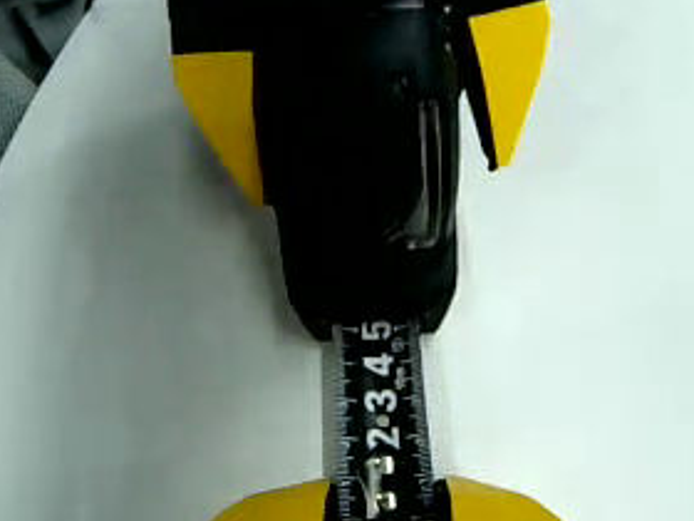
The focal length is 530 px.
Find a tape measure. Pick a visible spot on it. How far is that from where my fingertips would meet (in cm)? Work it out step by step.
Where the fingertips would meet: at (405, 458), depth ≈ 12.5 cm
Tape measure: at (377, 385), depth ≈ 13.0 cm
Ahead = object depth − fingertip depth = 13.0 − 12.5 = 0.5 cm
Right of the fingertips ≈ -0.7 cm
Down from the fingertips ≈ -1.9 cm
Straight-line distance = √(ahead² + right² + down²) = √(0.5² + (-0.7)² + (-1.9)²) = 2.1 cm
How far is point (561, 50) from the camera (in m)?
0.233
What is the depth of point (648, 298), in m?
0.149
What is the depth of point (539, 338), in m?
0.146
